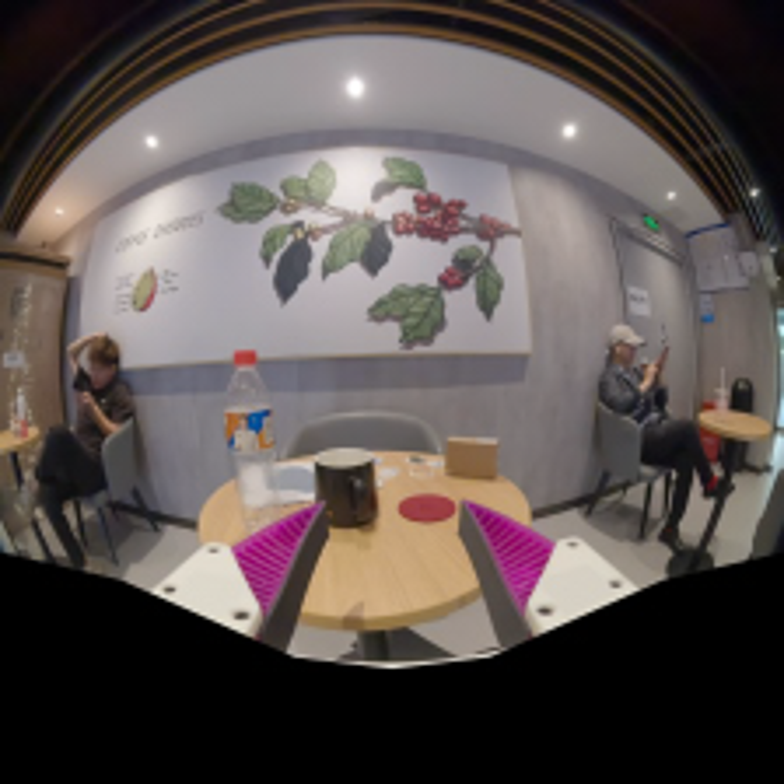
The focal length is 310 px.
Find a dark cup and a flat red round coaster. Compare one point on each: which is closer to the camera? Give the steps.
Dark cup: at (348, 495), depth ≈ 39.4 cm
Flat red round coaster: at (428, 509), depth ≈ 45.0 cm
Comparison: 39.4 < 45.0
Closer: dark cup
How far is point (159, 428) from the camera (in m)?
1.439
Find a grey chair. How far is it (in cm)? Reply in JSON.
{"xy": [365, 439], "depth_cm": 137.3}
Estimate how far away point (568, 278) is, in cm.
160.6
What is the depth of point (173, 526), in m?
1.522
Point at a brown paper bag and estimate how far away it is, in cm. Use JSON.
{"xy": [474, 456], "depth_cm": 57.7}
